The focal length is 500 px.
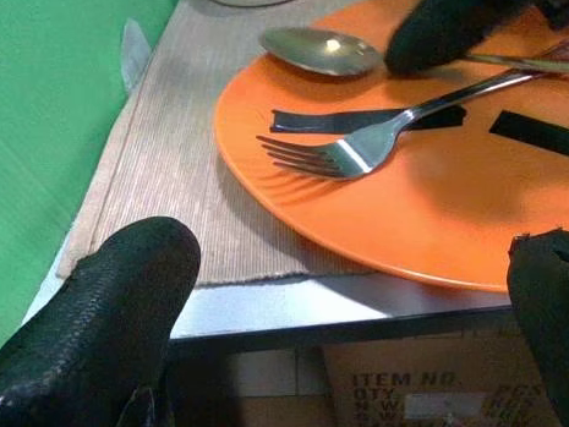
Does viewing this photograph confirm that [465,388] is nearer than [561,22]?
No

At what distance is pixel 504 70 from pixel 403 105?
2.20 inches

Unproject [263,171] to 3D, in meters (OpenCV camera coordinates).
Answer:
(-0.009, -0.018, 0.216)

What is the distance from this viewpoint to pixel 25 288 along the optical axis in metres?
0.208

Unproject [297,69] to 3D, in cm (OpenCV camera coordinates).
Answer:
(0.8, -8.0, 27.2)

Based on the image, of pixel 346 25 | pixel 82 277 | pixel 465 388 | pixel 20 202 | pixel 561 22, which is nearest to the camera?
pixel 82 277

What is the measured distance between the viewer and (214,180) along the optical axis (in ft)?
0.771

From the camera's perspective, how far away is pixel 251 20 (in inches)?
13.04

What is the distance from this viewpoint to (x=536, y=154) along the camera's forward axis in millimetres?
208

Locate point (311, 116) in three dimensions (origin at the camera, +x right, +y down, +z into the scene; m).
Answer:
(0.014, -0.048, 0.247)

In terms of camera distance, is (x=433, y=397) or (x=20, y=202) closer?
(x=20, y=202)

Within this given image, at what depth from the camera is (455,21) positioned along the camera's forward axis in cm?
21.0

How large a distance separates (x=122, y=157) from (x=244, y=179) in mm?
79

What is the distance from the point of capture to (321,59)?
0.256 meters

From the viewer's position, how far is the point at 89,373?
0.209 feet

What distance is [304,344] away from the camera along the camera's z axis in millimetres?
190

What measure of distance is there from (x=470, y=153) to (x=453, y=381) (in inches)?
18.19

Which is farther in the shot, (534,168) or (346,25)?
(346,25)

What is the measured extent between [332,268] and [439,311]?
0.043 metres

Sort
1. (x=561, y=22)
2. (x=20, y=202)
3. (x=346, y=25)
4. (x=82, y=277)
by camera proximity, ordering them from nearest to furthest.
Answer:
(x=82, y=277), (x=561, y=22), (x=20, y=202), (x=346, y=25)

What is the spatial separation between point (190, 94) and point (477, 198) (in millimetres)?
168

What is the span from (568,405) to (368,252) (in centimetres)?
10.7

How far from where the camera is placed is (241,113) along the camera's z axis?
0.246m
